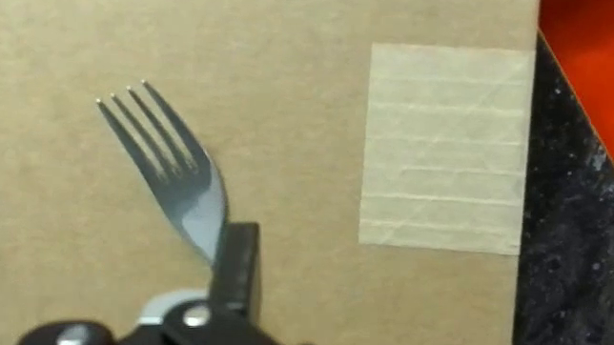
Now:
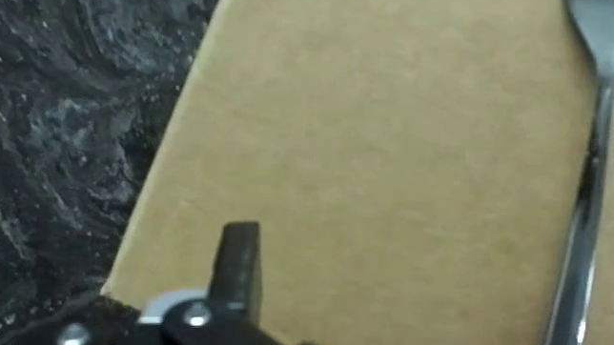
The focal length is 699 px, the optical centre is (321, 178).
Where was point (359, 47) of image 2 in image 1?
[74, 295]
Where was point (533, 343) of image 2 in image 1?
out of view
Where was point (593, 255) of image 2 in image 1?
out of view
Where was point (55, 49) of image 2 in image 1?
out of view
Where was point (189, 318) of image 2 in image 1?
on the gripper
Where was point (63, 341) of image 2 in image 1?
on the gripper
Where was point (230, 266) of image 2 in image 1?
on the gripper
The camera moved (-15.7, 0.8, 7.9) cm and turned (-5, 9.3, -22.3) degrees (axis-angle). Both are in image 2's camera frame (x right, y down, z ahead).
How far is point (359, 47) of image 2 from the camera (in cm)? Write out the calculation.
Match in image 1: (74, 295)
Lens distortion: small
Corrected for the turn = (74, 295) rotated by (5, -9.3, 22.3) degrees = (-75, 109)
Shift in x = -75 - 359 = -434 px
Pixels from centre = -75 - 321 = -396 px
Depth = (focal length * move right - pixels from centre * move ahead) / shift = (699 * (-15.7) - (-396) * 7.9) / (-434) = (-10974.3 - (-3128.4)) / (-434) = -7845.9 / (-434) = 18.1 cm
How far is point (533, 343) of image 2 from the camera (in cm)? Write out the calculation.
Match in image 1: out of view, so can't triangulate
Depth ≈ 20.5 cm
